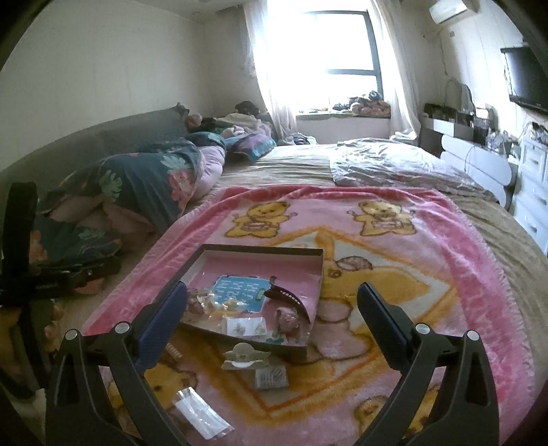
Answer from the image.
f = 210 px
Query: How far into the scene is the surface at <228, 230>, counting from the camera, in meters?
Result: The depth of the surface at <228, 230> is 0.625 meters.
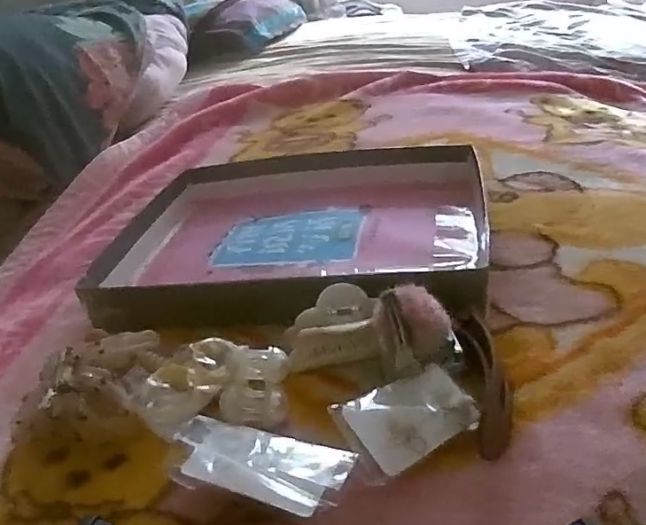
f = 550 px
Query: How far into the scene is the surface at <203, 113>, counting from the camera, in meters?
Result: The depth of the surface at <203, 113> is 0.804 meters.
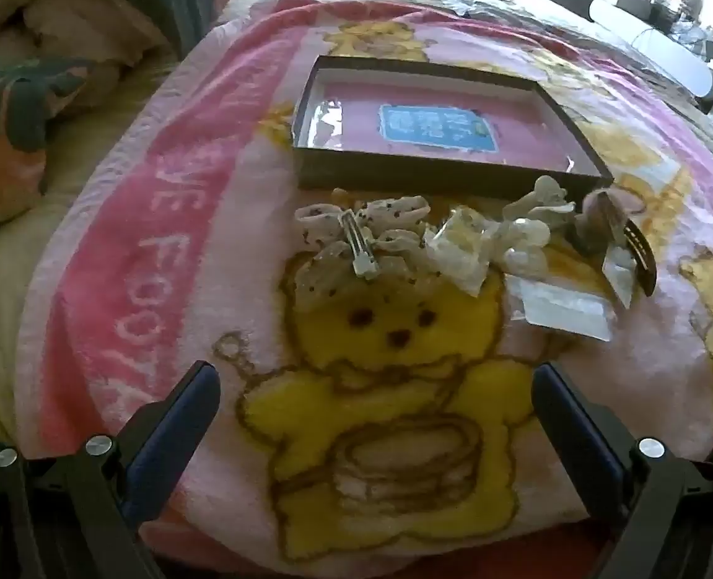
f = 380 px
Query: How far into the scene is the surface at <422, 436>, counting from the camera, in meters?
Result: The depth of the surface at <422, 436> is 0.200 meters.
